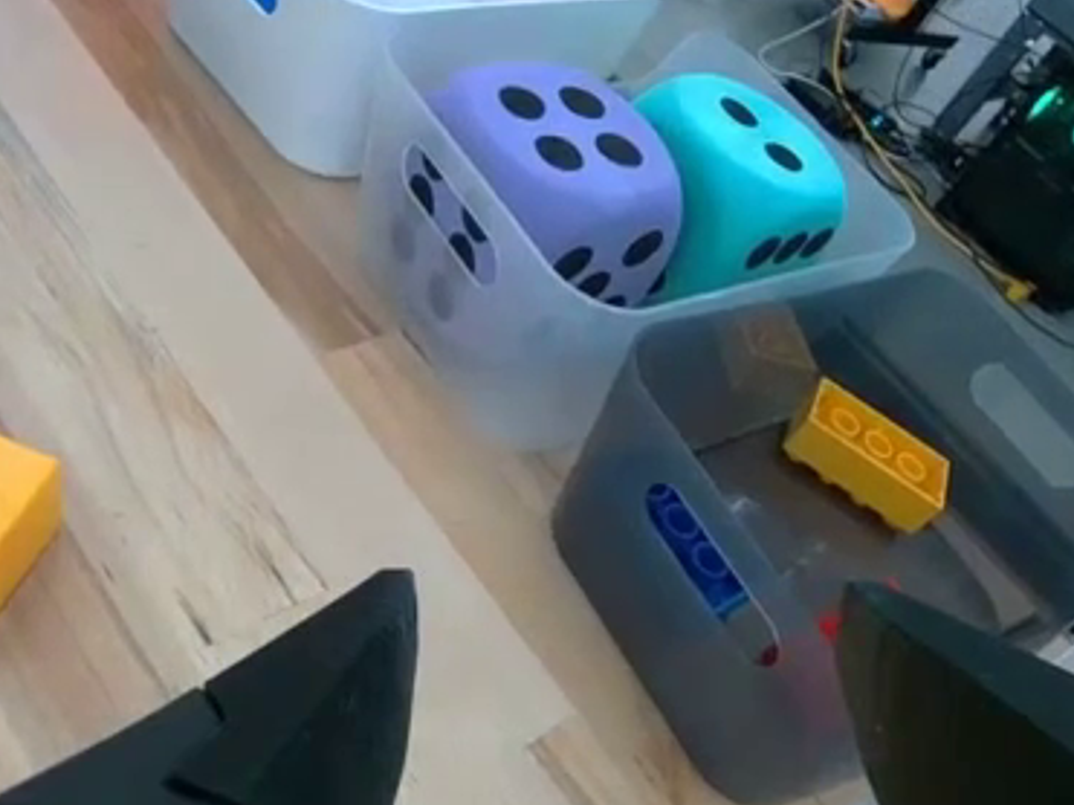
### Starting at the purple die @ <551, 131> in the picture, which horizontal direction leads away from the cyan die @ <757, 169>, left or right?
Left.

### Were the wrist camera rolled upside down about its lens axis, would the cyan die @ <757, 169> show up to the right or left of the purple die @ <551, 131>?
Left.

